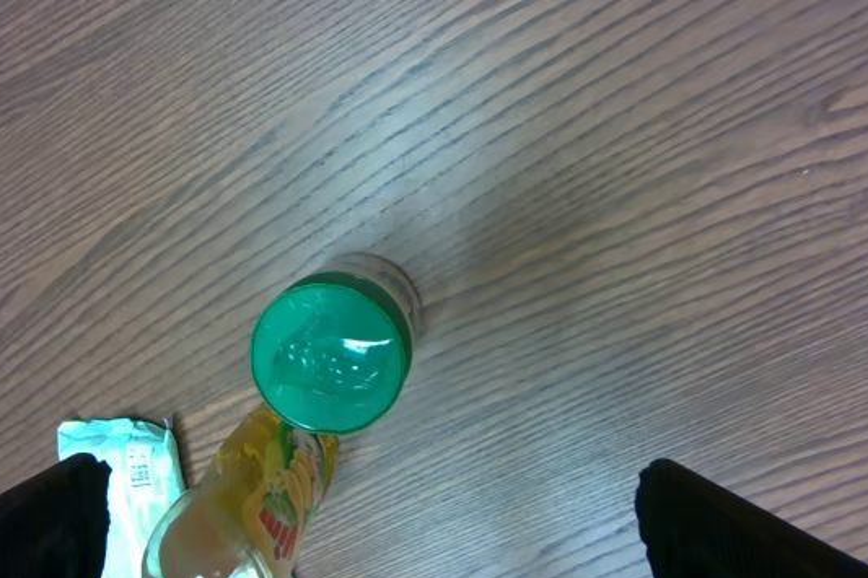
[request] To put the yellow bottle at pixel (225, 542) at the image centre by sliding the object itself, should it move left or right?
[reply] right
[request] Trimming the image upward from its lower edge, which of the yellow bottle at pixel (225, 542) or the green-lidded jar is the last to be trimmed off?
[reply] the green-lidded jar
